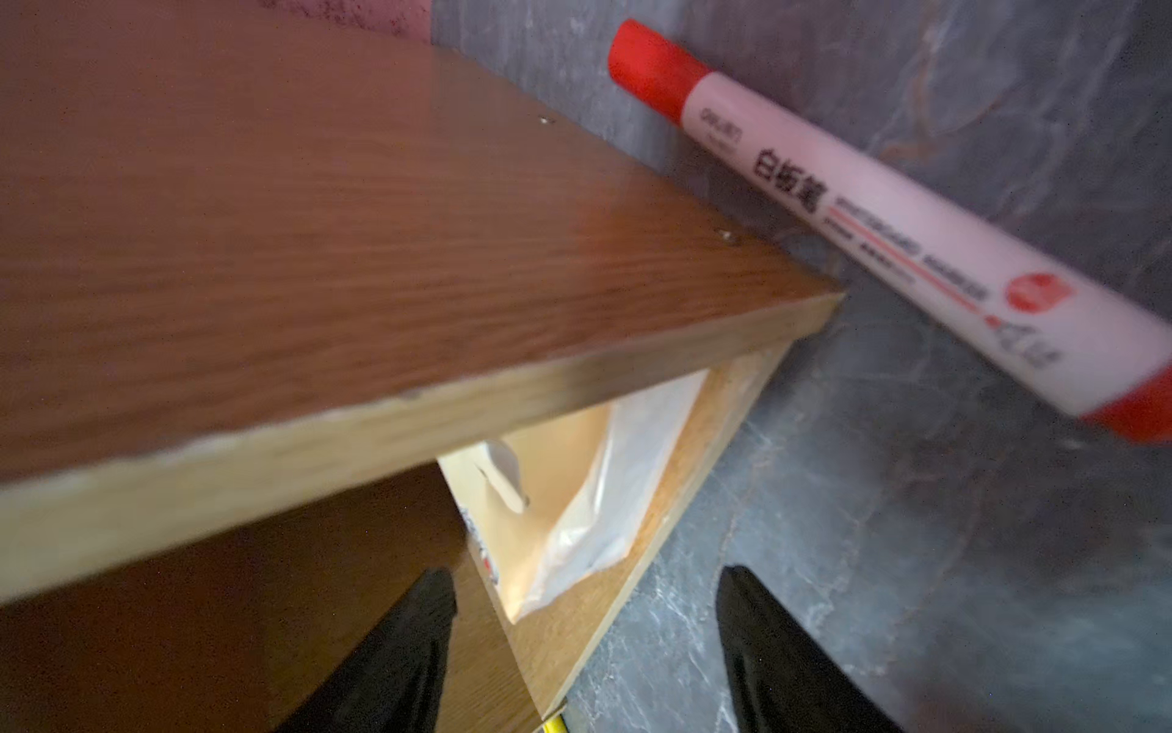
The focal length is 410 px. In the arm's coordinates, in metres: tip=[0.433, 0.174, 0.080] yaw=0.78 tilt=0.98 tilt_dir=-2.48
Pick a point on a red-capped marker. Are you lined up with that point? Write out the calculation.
Red-capped marker: at (1023, 314)
Where the gripper would land if it went straight down: (759, 486)
Error right in the picture ≈ 0.046 m
Error up in the picture ≈ 0.065 m
Picture right, in the arm's axes = (cos(yaw), sin(yaw)) = (cos(0.78), sin(0.78)) = (0.711, 0.703)
Picture up, in the arm's axes = (-sin(yaw), cos(yaw)) = (-0.703, 0.711)
Move = error right × picture right + error up × picture up = 0.046 × (0.711, 0.703) + 0.065 × (-0.703, 0.711) = (-0.013, 0.079) m
Target = tip + move = (0.433, 0.174) + (-0.013, 0.079) = (0.420, 0.253) m
Distance to move = √((-0.013)² + 0.079²) = 0.080 m
Lined up (within 0.02 m)? 0.080 ≥ 0.02, so no
